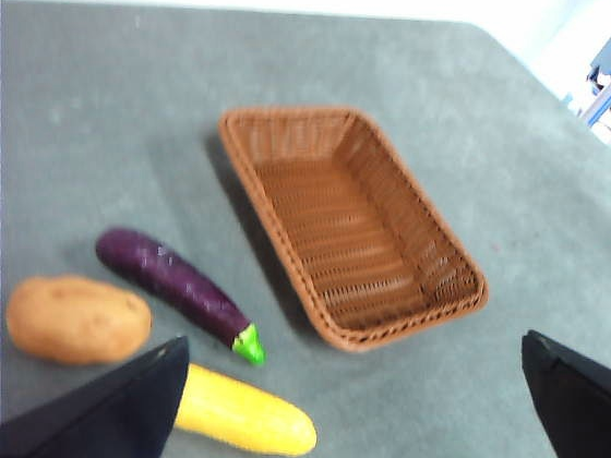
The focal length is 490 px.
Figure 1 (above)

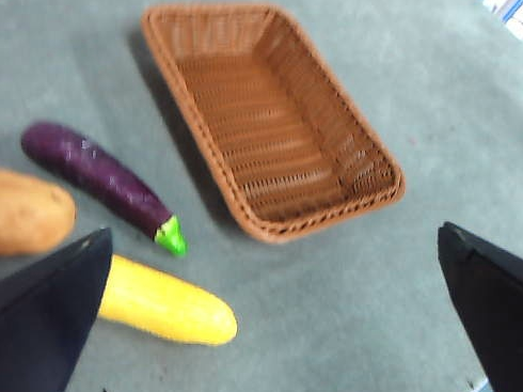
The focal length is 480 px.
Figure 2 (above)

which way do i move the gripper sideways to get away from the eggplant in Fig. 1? right
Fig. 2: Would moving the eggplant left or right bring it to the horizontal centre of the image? right
